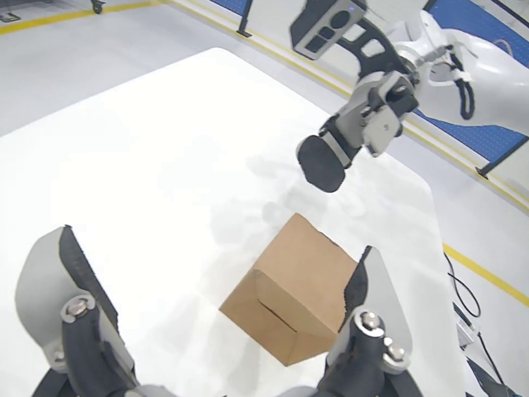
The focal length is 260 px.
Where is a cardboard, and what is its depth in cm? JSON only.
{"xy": [290, 301], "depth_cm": 18.5}
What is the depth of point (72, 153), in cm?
28.0
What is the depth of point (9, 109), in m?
1.093
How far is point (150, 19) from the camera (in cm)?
215.8
